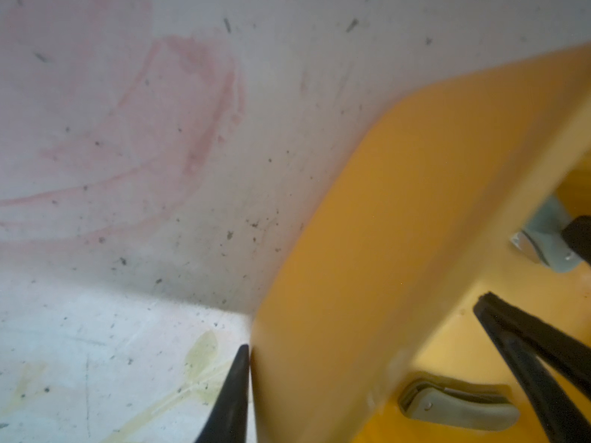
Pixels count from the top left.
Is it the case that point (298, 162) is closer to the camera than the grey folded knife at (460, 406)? yep
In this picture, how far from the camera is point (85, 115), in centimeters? 6.8 cm
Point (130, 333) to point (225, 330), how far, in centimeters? 3.7 cm
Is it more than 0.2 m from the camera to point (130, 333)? nope
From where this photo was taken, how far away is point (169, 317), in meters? 0.097 m
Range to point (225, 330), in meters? 0.108 m
